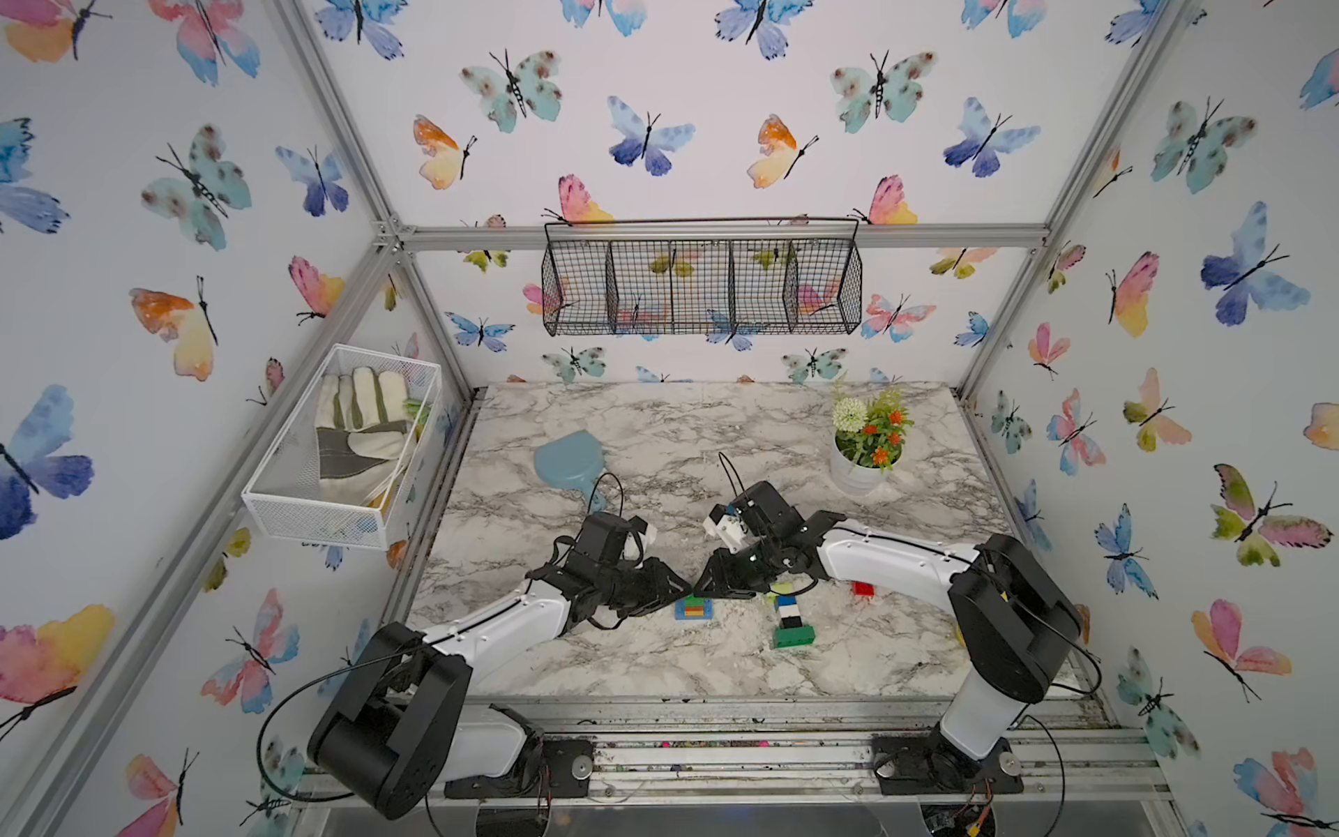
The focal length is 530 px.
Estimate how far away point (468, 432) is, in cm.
118.5
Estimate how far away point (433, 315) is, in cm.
107.8
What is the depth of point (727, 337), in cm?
116.8
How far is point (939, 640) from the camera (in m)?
0.87
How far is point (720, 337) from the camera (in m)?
1.17
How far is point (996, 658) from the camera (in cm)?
47.6
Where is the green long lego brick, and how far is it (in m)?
(785, 636), 0.858 m
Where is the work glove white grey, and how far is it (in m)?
(361, 422), 0.785 m
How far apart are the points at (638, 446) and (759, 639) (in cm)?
47.2
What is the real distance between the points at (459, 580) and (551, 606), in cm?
43.1
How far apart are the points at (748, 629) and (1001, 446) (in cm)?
70.2
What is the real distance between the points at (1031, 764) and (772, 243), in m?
0.92
